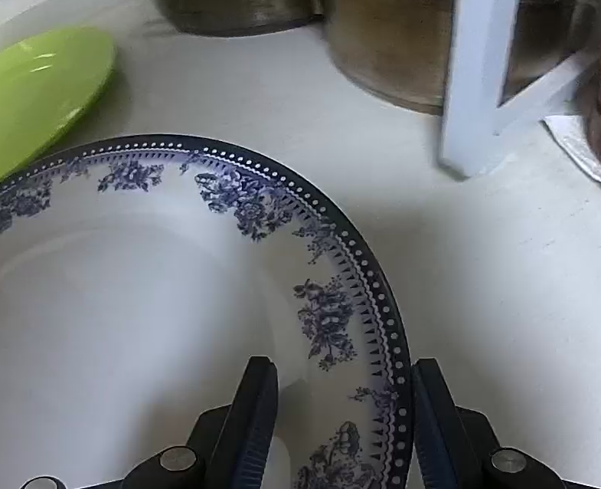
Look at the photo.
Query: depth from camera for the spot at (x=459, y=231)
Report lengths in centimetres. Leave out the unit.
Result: 18.9
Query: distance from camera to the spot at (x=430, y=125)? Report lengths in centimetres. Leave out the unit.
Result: 23.3
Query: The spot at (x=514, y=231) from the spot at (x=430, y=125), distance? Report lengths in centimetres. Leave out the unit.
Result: 7.7
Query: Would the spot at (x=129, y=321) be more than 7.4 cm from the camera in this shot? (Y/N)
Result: Y
